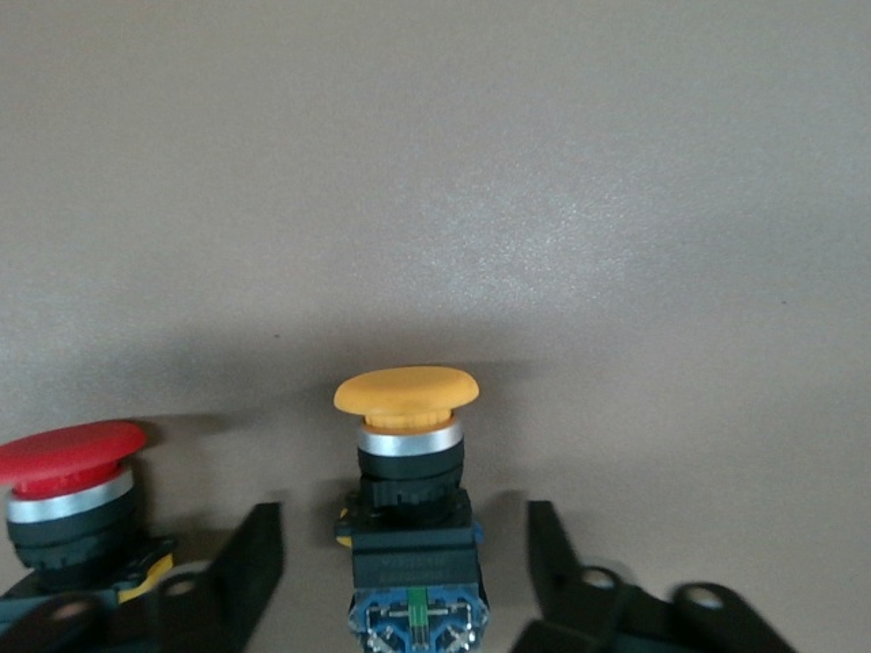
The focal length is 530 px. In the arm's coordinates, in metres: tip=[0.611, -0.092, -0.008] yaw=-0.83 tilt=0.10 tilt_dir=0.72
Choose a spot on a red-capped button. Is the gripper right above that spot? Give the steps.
Red-capped button: at (64, 461)
Spot straight below the gripper: (404, 520)
Offset right in the image ≈ -0.089 m
Offset up in the image ≈ 0.026 m
Image right, in the arm's axes = (cos(yaw), sin(yaw)) = (cos(-0.83), sin(-0.83)) = (0.675, -0.738)
Image up, in the arm's axes = (-sin(yaw), cos(yaw)) = (0.738, 0.675)
Move = offset right × image right + offset up × image up = -0.089 × (0.675, -0.738) + 0.026 × (0.738, 0.675) = (-0.041, 0.083) m
Target = tip + move = (0.611, -0.092) + (-0.041, 0.083) = (0.570, -0.009) m
Distance to move = √((-0.041)² + 0.083²) = 0.093 m
Lined up (within 0.02 m)? 0.093 ≥ 0.02, so no
